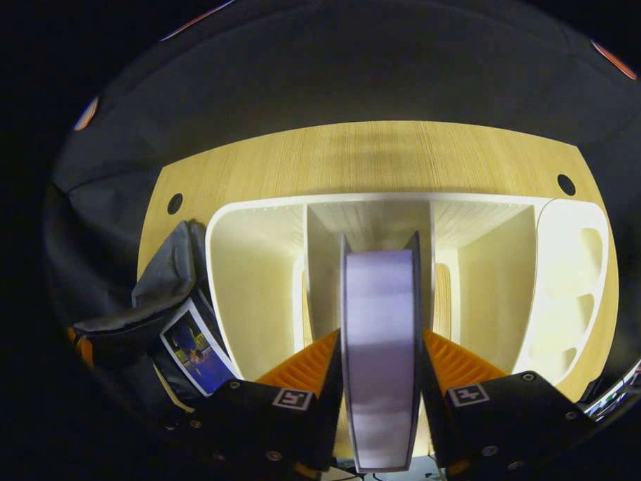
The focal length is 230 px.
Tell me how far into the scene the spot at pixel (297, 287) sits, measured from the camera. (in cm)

32.5 centimetres

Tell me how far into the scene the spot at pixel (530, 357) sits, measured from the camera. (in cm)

9.4 centimetres

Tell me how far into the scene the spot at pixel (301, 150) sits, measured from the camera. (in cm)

40.7 centimetres

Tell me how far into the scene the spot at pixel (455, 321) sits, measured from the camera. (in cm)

24.6 centimetres

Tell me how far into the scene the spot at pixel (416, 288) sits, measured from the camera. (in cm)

11.7 centimetres

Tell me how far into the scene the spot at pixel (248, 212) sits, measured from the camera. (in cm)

16.0 centimetres

